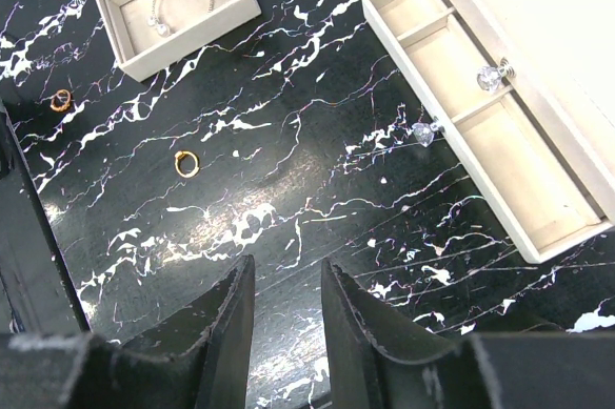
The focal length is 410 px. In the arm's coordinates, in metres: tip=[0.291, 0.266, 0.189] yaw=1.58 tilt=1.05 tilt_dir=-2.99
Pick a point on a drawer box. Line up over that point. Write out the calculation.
Drawer box: pixel (546, 211)
Where the gripper would land: (345, 272)
Gap right in the image ~ 0.141 m
Gap up in the image ~ 0.039 m
Image right, in the arm's axes = (cos(yaw), sin(yaw)) = (cos(1.58), sin(1.58)) = (-0.009, 1.000)
Image up, in the arm's axes = (-sin(yaw), cos(yaw)) = (-1.000, -0.009)
Move = gap right * image right + gap up * image up = 0.141 * (-0.009, 1.000) + 0.039 * (-1.000, -0.009) = (-0.040, 0.141) m
Goal = tip + move = (0.291, 0.266) + (-0.040, 0.141) = (0.251, 0.407) m
Distance to move = sqrt((-0.040)**2 + 0.141**2) = 0.147 m
Lined up to begin with (within 0.02 m)? 0.147 >= 0.02, so no
